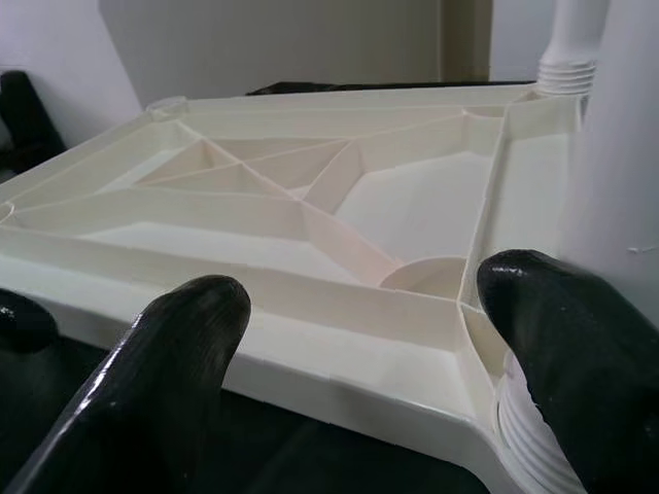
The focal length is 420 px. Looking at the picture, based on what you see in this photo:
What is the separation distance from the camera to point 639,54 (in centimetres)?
6.7

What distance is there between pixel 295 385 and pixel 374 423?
29 millimetres

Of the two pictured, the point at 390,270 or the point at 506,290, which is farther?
the point at 390,270

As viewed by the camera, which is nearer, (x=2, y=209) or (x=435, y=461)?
(x=435, y=461)

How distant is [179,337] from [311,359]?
0.258 ft

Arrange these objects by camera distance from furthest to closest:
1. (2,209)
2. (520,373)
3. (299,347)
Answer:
(2,209) → (299,347) → (520,373)

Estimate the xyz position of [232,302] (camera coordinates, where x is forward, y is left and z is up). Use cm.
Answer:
(9.0, 2.1, -1.3)

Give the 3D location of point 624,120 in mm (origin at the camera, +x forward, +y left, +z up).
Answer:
(71, -51, 21)

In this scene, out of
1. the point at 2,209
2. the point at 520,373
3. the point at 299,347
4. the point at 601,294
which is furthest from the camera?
the point at 2,209

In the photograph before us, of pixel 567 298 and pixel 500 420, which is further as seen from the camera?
pixel 500 420

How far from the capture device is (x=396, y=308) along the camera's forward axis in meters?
0.146

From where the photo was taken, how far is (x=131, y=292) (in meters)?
0.193

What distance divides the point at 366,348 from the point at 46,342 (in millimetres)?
148

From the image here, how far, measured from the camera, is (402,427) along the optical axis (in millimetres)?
127

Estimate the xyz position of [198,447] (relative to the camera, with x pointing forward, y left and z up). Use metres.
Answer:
(0.070, 0.022, -0.034)

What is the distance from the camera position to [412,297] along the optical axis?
0.474 feet

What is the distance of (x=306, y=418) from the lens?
0.145m

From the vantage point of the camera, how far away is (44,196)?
0.296 meters

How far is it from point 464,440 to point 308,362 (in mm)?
53

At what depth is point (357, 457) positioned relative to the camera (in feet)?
0.431

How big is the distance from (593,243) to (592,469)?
0.042 metres

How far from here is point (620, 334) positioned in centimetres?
6.2
